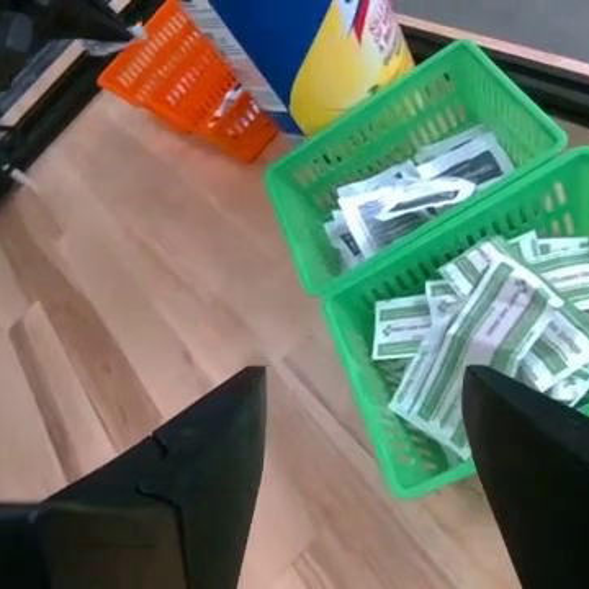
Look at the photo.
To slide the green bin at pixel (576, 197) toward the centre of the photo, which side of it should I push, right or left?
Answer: right
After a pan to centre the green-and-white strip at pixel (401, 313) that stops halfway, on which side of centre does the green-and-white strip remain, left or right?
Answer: right
